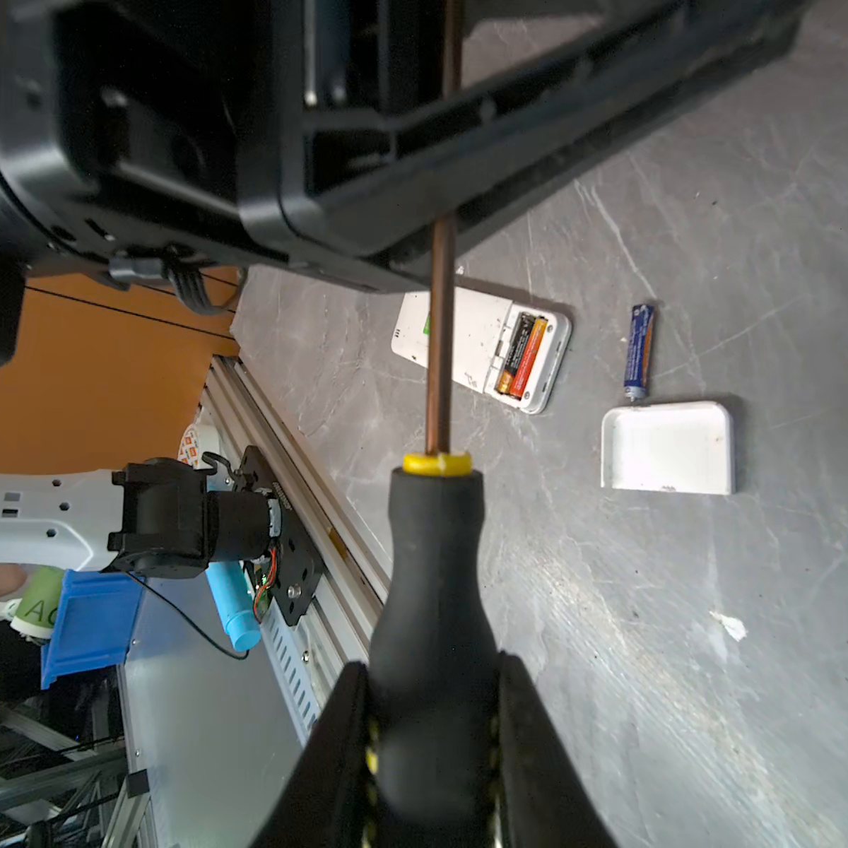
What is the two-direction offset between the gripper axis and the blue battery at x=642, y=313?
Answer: Move the gripper 10.4 centimetres to the right and 2.4 centimetres up.
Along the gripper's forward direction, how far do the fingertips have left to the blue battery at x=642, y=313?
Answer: 16.2 centimetres forward.
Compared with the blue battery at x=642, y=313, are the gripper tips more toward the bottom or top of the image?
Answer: The gripper tips are nearer the bottom of the image than the blue battery at x=642, y=313.
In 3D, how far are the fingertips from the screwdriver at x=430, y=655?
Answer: Around 2.3 centimetres to the screwdriver at x=430, y=655.
